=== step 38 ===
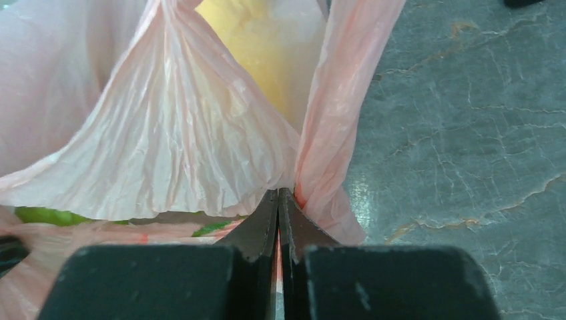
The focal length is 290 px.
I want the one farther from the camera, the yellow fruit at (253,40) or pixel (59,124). The yellow fruit at (253,40).
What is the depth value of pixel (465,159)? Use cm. 21.8 centimetres.
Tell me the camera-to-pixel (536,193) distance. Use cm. 21.1 centimetres.
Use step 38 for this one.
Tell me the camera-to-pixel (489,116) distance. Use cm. 21.6 centimetres.
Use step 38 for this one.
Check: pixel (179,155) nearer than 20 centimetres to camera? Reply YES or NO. YES.
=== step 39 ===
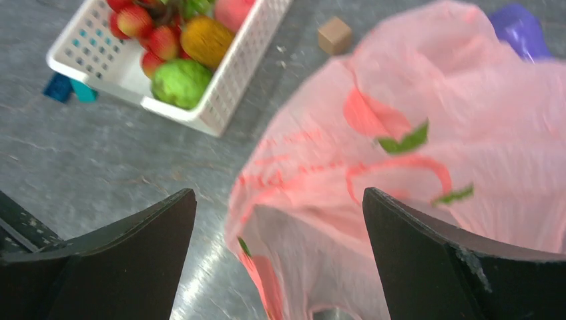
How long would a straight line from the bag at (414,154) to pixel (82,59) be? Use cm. 40.7 centimetres.
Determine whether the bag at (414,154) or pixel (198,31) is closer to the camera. The bag at (414,154).
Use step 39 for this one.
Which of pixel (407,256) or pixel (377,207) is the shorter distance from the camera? Pixel (407,256).
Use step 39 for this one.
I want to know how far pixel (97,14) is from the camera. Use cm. 36.4 centimetres.
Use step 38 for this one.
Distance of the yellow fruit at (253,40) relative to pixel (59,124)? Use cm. 14.4 centimetres.
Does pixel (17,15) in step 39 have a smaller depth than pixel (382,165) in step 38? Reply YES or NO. NO.
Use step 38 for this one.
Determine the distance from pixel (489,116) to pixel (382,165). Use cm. 8.6 centimetres.
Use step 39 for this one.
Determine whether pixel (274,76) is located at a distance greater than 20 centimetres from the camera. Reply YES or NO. YES.
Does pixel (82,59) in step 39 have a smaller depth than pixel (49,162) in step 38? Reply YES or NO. NO.
